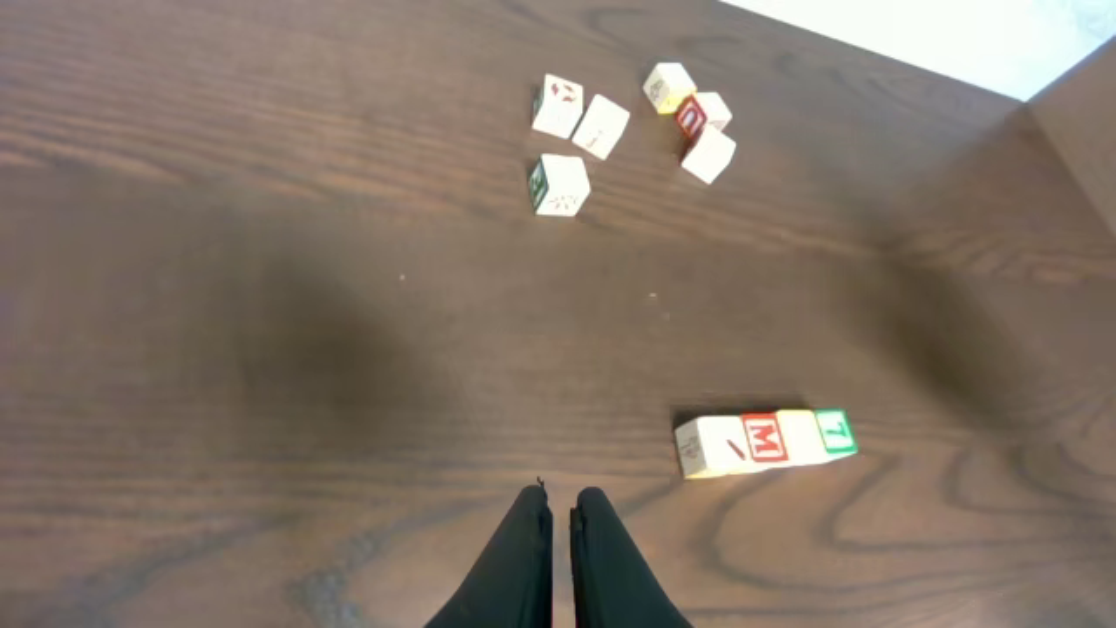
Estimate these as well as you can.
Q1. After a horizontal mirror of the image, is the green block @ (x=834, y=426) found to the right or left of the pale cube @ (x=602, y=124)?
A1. Left.

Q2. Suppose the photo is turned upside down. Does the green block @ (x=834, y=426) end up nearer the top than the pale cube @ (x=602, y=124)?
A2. Yes.

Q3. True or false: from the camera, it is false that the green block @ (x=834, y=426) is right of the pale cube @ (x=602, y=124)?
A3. False.

